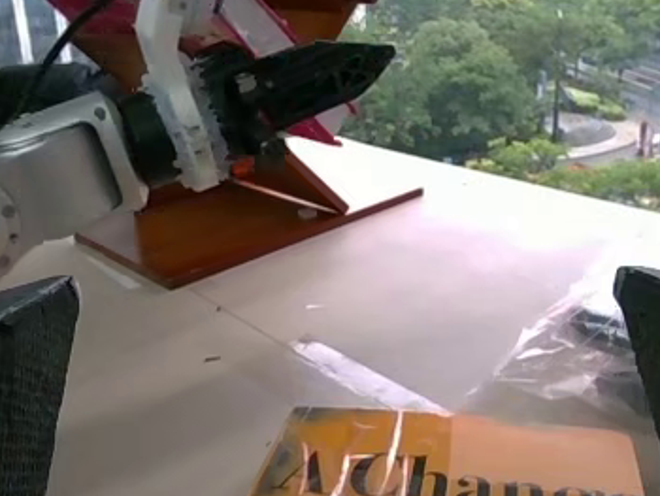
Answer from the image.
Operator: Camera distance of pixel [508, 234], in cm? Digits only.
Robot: 57.9
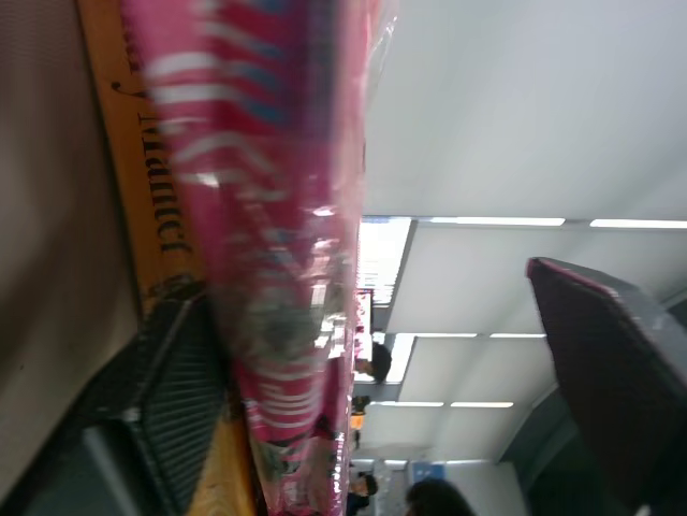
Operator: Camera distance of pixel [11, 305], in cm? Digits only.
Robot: 7.1
